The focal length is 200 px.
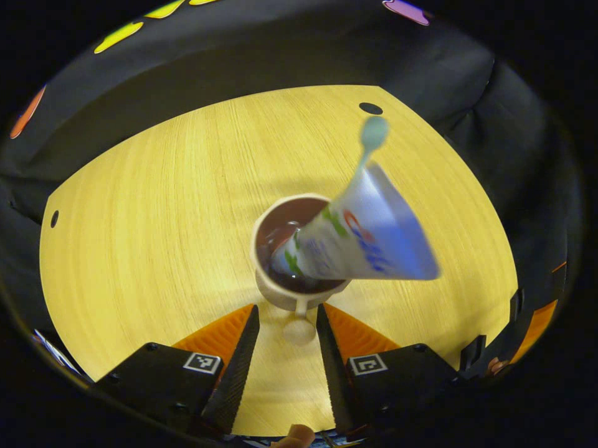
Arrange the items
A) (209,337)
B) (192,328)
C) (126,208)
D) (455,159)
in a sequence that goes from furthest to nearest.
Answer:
(455,159), (126,208), (192,328), (209,337)

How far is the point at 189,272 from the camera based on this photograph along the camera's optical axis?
0.241m

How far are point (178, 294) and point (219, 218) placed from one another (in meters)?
0.141

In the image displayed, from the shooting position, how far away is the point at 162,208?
0.268 meters

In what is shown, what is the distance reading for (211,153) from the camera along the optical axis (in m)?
0.302

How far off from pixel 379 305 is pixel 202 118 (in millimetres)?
496

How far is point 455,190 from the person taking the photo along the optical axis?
0.323 meters

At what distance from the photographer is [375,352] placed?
0.071 metres

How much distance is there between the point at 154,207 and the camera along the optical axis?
268 millimetres

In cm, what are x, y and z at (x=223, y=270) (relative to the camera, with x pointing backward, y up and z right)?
(-24.6, -7.1, -10.0)

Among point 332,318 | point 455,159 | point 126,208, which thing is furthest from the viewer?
point 455,159

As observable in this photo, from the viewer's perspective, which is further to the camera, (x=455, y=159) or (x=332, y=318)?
(x=455, y=159)

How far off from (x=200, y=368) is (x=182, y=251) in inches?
9.46

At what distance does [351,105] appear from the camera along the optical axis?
0.365 metres

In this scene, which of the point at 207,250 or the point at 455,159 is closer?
the point at 207,250

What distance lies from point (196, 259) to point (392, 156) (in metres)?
0.388

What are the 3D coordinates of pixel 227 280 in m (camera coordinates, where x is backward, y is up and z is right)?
(-0.242, -0.085, -0.094)

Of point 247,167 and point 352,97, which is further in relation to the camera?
point 352,97

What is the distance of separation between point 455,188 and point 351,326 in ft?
1.350

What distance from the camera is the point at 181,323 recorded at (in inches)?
8.29

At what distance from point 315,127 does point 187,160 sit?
0.794 feet

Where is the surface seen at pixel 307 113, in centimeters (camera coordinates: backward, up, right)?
(-34.4, 25.2, 1.9)

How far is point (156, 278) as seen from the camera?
23.2cm
